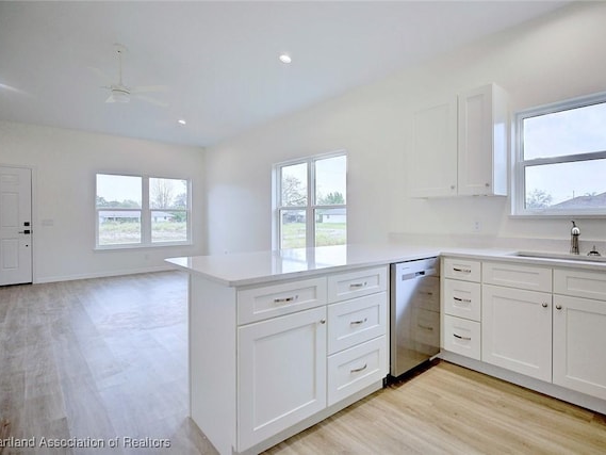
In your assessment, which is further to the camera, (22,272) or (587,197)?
(22,272)

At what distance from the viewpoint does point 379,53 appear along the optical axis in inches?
124

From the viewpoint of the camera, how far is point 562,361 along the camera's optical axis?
190 cm

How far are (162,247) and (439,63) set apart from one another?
632cm

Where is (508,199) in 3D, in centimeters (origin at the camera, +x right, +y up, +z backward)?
(180, 24, -269)

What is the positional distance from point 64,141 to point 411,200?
623 cm

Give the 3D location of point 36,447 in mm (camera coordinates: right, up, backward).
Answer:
(-1349, -1116, -1677)

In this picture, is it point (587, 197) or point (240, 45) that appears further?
point (240, 45)

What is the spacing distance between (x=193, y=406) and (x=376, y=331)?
1198 millimetres

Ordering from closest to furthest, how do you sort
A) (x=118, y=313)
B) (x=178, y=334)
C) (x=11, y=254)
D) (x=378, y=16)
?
(x=378, y=16) → (x=178, y=334) → (x=118, y=313) → (x=11, y=254)

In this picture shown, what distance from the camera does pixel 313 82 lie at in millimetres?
3850

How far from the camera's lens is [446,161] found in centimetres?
277

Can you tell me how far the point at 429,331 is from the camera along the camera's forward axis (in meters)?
2.44

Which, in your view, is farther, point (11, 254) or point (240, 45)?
point (11, 254)

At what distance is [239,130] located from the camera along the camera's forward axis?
19.9 ft

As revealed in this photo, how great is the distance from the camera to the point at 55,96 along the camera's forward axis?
441cm

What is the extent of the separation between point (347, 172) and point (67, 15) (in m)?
3.06

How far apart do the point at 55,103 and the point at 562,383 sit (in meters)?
6.45

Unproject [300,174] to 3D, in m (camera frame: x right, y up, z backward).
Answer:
(-0.02, 0.85, -5.05)

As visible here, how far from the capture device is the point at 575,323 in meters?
1.85

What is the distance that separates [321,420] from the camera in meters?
1.83

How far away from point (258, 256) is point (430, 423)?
4.76ft

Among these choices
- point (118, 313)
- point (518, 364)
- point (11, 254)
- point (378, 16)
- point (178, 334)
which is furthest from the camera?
point (11, 254)
